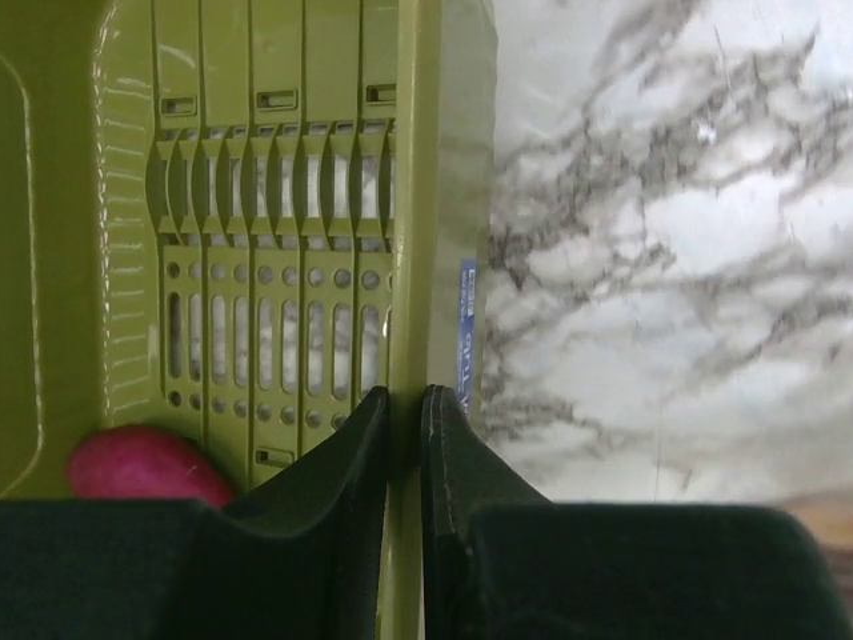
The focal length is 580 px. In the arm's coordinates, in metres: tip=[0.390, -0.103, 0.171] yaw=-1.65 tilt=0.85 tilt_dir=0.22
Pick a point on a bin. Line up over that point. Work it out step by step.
Bin: pixel (179, 187)
Spot straight below the gripper: (516, 341)
Error right in the image ≈ -0.168 m
Error up in the image ≈ 0.080 m
Image right, in the arm's axes = (cos(yaw), sin(yaw)) = (cos(-1.65), sin(-1.65)) = (-0.079, -0.997)
Image up, in the arm's axes = (-sin(yaw), cos(yaw)) = (0.997, -0.079)
Move = error right × image right + error up × image up = -0.168 × (-0.079, -0.997) + 0.080 × (0.997, -0.079) = (0.093, 0.161) m
Target = tip + move = (0.390, -0.103) + (0.093, 0.161) = (0.483, 0.058) m
Distance to move = √(0.093² + 0.161²) = 0.186 m
Lined up before the move (within 0.02 m)? 0.186 ≥ 0.02, so no
